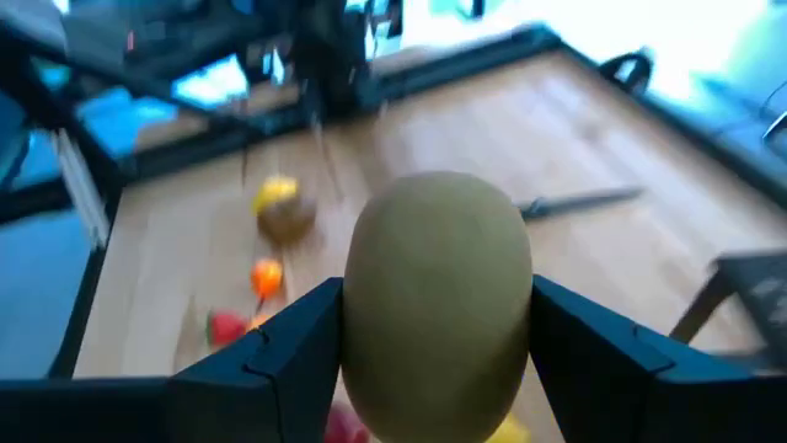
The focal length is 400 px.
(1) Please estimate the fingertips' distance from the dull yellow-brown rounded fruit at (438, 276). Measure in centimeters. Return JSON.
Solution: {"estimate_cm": 2.4}
